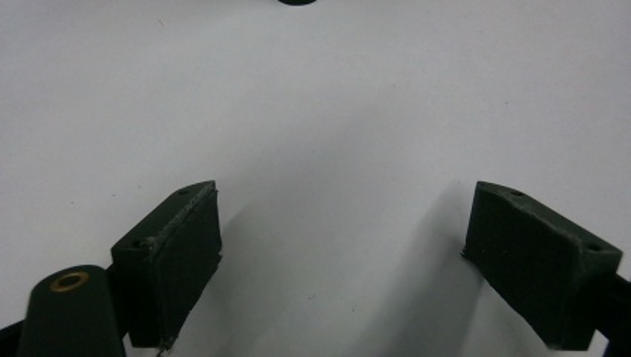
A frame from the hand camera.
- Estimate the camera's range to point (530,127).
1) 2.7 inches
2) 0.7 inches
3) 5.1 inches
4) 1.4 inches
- 3)
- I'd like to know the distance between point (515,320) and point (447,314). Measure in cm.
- 1.9 centimetres
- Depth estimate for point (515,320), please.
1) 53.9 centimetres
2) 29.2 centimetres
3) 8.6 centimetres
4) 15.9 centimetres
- 3)
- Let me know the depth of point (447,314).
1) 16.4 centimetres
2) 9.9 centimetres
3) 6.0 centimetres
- 2)
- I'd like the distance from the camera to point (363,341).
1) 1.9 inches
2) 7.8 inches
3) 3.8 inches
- 3)
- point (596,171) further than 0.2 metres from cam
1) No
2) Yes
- 1)
